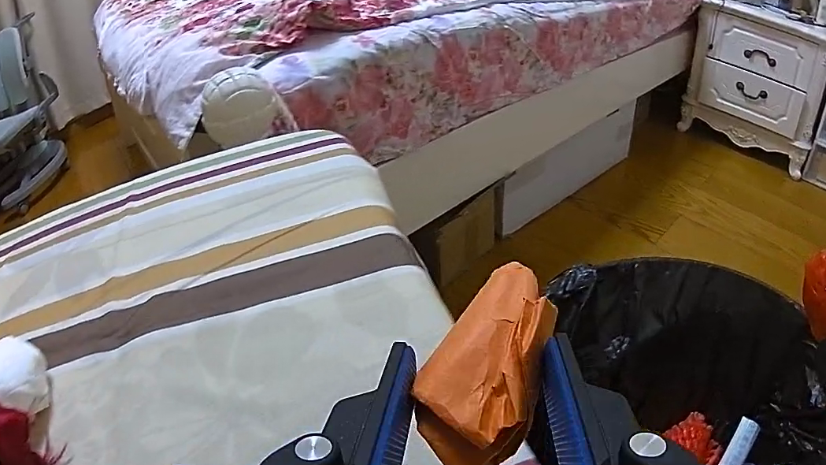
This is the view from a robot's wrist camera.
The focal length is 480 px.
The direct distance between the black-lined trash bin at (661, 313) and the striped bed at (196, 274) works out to 317 mm.
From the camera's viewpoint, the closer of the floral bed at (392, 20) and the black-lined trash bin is the black-lined trash bin.
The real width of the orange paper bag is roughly 27 mm.
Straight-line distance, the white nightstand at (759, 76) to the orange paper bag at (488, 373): 1744 mm.
